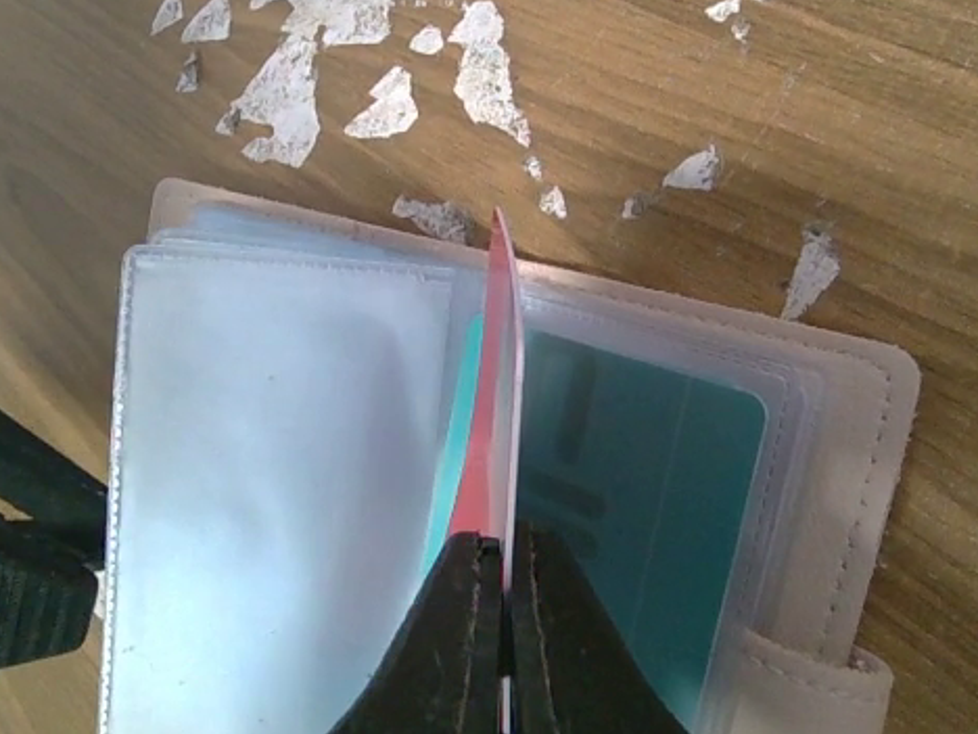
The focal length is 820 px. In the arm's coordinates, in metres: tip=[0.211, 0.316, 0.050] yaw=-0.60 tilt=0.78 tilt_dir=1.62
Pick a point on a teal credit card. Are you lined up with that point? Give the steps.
Teal credit card: pixel (636, 452)
Where the gripper would land if lowered straight down: (632, 535)
Offset right in the picture ≈ 0.001 m
Offset up in the picture ≈ 0.013 m
Picture right, in the arm's axes = (cos(yaw), sin(yaw)) = (cos(-0.60), sin(-0.60)) = (0.825, -0.565)
Picture up, in the arm's axes = (-sin(yaw), cos(yaw)) = (0.565, 0.825)
Move = offset right × picture right + offset up × picture up = 0.001 × (0.825, -0.565) + 0.013 × (0.565, 0.825) = (0.008, 0.010) m
Target = tip + move = (0.211, 0.316) + (0.008, 0.010) = (0.219, 0.326) m
Length of the move = √(0.008² + 0.010²) = 0.013 m
Lined up (within 0.02 m)? 0.013 < 0.02, so yes
